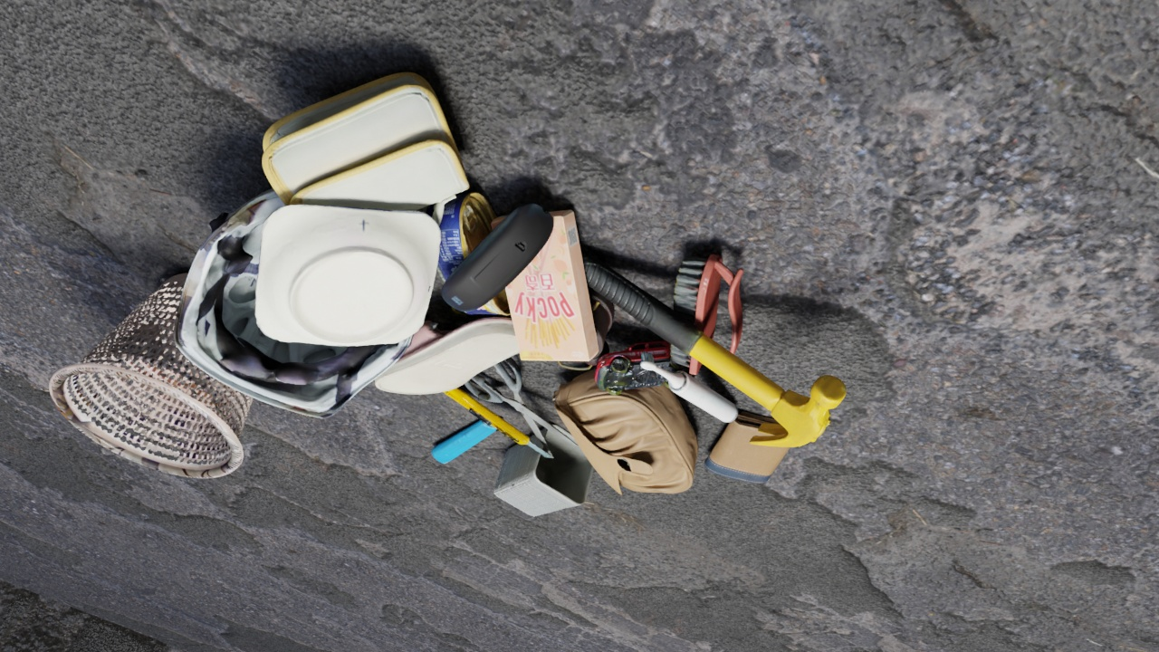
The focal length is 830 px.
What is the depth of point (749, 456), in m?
1.046
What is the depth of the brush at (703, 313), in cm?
86.3
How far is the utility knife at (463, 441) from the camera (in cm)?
119.7
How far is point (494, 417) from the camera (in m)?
1.087
